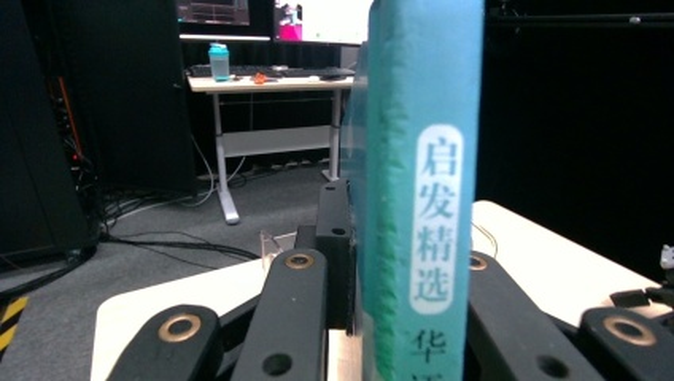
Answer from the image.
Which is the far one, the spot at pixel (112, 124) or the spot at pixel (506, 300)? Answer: spot at pixel (112, 124)
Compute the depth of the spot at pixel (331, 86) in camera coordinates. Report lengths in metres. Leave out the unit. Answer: 1.76
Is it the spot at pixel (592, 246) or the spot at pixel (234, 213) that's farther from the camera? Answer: spot at pixel (234, 213)
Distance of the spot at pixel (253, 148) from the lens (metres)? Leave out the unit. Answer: 2.20
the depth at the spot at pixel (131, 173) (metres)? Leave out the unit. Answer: 1.98
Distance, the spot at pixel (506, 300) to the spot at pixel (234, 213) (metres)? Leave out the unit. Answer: 1.95
